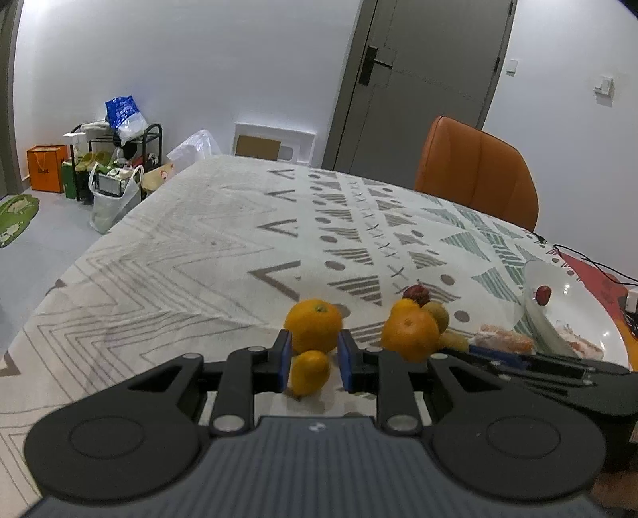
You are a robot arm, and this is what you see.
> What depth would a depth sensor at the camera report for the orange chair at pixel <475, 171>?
about 2.5 feet
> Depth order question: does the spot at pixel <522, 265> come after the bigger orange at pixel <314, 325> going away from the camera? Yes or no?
yes
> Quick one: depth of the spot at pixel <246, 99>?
about 4.7 feet
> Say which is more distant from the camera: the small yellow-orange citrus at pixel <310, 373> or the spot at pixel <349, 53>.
the spot at pixel <349, 53>
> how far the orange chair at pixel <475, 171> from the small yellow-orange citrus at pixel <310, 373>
about 2.7 feet
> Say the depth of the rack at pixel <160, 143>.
about 5.0 feet
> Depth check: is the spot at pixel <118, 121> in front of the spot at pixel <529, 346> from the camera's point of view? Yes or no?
no
